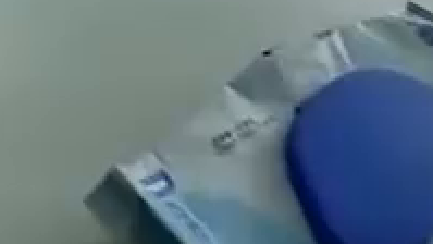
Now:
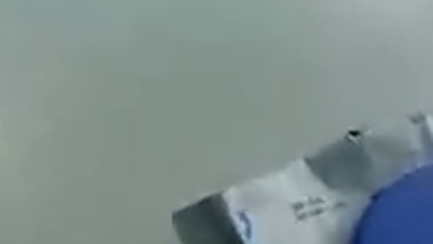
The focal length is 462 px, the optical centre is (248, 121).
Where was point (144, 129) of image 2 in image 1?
[127, 50]
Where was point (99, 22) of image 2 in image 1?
out of view
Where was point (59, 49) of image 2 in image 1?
out of view
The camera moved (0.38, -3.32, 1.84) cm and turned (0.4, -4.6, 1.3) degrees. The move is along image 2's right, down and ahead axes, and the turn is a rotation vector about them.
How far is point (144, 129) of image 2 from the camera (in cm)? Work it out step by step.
In image 1: (127, 50)
Lens distortion: small
Corrected for the turn = (127, 50) rotated by (-0.4, 4.6, -1.3) degrees = (164, 57)
Shift in y = 57 - 129 = -72 px
Pixels from centre = 57 - 121 = -64 px
Depth = (focal length * move down - pixels from centre * move ahead) / shift = (462 * (-3.32) - (-64) * 1.84) / (-72) = (-1533.84 - (-117.76)) / (-72) = -1416.08 / (-72) = 19.7 cm
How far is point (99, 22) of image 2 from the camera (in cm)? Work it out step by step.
In image 1: out of view, so can't triangulate
Depth ≈ 23.2 cm
